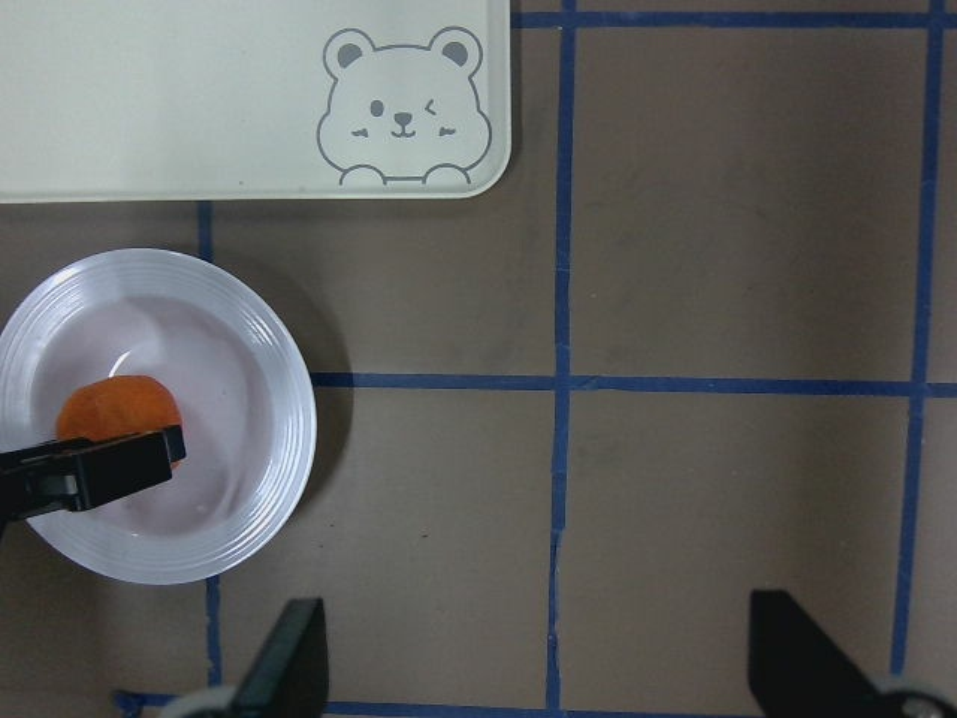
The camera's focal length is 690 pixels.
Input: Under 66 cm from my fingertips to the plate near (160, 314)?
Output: Yes.
